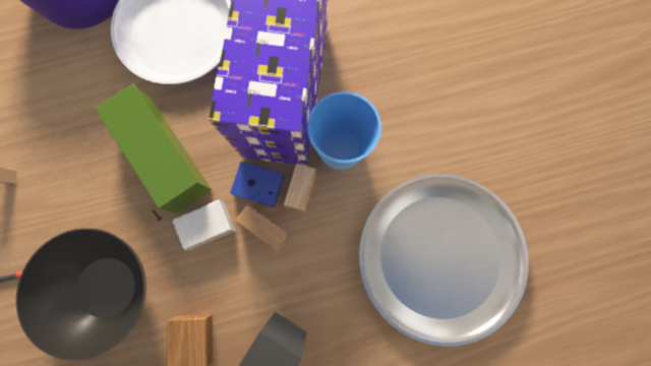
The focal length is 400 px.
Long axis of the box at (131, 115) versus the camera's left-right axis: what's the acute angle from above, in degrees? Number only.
55

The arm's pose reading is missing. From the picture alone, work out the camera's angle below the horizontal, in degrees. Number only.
81

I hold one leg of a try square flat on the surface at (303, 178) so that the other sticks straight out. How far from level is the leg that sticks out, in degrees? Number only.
90

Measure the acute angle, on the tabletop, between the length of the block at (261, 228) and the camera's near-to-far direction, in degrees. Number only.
56

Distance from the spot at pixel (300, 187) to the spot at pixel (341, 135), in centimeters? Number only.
10

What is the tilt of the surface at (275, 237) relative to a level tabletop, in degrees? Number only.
0

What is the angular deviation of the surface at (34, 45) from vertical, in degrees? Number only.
90

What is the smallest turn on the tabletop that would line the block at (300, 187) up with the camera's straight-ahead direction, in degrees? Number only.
14

